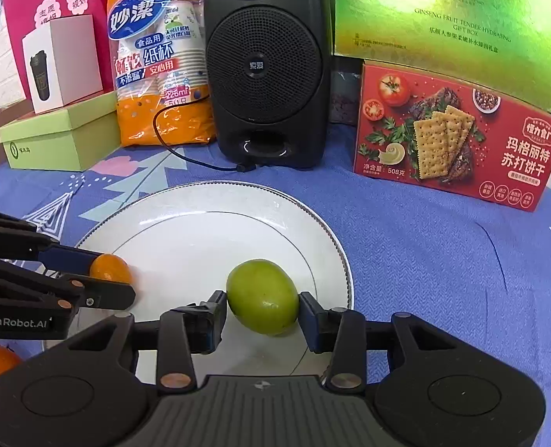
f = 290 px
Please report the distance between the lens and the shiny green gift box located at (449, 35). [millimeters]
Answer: Its depth is about 204 millimeters.
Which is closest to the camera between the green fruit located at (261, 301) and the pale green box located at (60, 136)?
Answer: I'd say the green fruit.
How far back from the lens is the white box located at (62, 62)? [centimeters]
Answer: 29 centimeters.
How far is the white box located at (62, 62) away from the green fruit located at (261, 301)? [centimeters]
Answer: Just about 44 centimeters.
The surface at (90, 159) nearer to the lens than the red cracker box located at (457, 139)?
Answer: No.
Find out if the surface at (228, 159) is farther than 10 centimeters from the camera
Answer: Yes.
